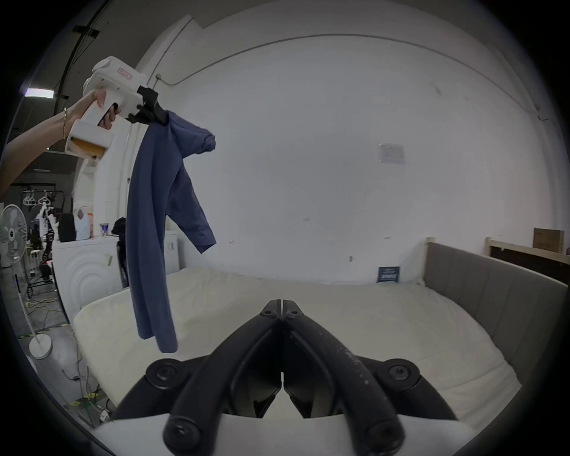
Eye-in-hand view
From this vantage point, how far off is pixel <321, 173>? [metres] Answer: 1.173 m.
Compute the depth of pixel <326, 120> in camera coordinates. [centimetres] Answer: 112.9 cm.
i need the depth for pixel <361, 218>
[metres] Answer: 1.118 m.
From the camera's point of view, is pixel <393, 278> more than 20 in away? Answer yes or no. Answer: Yes.
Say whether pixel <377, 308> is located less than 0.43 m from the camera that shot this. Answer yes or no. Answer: No.
